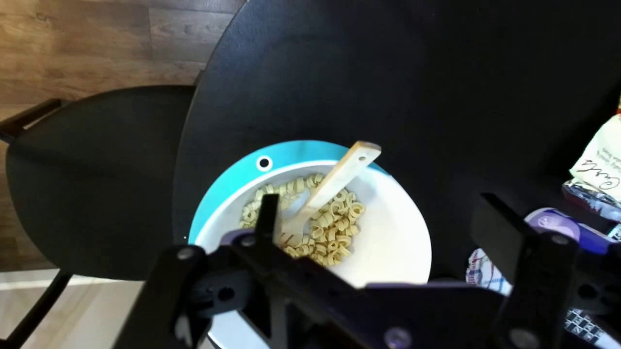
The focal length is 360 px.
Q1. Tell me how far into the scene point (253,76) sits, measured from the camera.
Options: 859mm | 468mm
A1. 468mm

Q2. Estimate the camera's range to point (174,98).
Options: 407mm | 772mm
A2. 772mm

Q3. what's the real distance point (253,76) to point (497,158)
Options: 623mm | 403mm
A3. 403mm

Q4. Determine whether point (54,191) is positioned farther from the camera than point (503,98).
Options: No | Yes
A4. Yes

